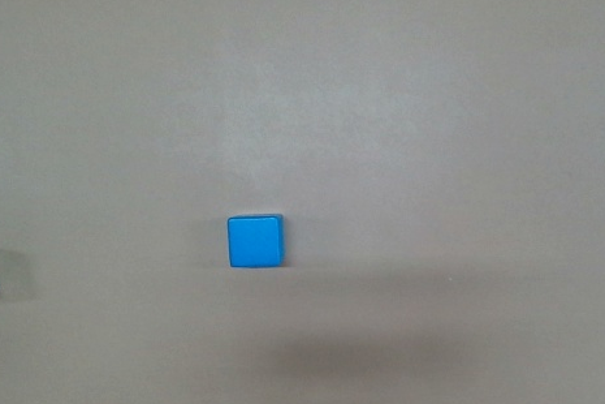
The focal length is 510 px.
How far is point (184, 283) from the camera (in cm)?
54.9
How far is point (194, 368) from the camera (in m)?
0.56
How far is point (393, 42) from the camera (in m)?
0.51
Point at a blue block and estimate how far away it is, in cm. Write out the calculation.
Location: (255, 236)
Edge pixels: (229, 241), (282, 241)
Size in the image = 282 - 229 = 53 px
Physical size ≈ 5.2 cm
Depth = focal length · physical size / size in the image = 510 · 5.2 / 53 = 50.0 cm
